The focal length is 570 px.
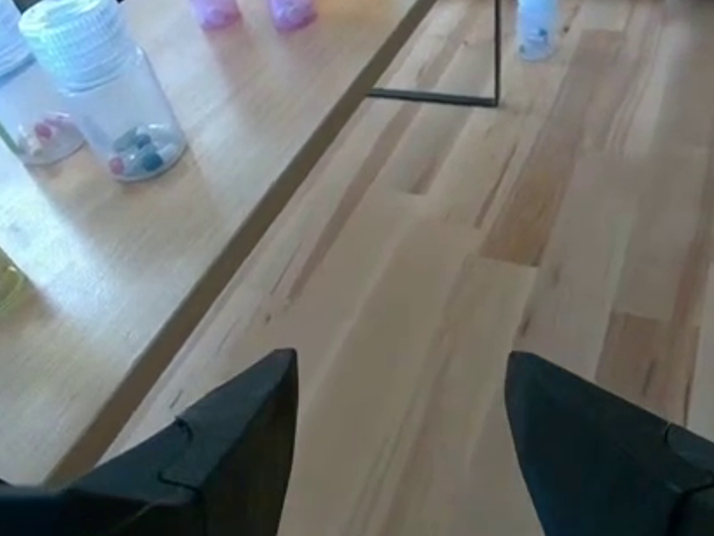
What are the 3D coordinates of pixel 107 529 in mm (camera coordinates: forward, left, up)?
(37, 17, -17)

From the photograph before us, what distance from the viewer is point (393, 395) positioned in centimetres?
29.7

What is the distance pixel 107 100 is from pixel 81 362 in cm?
9.0

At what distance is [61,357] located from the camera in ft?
0.539

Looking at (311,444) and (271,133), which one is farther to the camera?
(311,444)

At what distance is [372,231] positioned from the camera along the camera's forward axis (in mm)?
385

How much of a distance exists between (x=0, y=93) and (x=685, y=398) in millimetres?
321

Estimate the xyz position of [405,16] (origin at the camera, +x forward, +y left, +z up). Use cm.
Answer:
(26.8, -2.3, 11.8)

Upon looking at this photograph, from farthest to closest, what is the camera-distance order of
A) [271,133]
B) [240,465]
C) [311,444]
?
[311,444], [271,133], [240,465]

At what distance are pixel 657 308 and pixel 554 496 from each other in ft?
0.831

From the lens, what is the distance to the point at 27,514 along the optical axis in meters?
0.034

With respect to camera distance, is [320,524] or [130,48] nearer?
[130,48]

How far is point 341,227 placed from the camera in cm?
39.2

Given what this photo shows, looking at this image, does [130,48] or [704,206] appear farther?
[704,206]

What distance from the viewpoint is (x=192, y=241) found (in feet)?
0.616

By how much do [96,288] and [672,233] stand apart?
31.3 centimetres

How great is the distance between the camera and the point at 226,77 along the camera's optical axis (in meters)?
0.260

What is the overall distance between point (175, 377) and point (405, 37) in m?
0.226

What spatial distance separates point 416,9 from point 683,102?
0.251 meters

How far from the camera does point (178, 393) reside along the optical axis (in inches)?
12.80

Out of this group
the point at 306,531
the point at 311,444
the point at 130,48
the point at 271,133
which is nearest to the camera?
the point at 130,48

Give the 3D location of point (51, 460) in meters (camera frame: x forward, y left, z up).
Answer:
(0.141, 0.077, -0.049)

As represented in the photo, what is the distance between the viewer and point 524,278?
1.090 feet
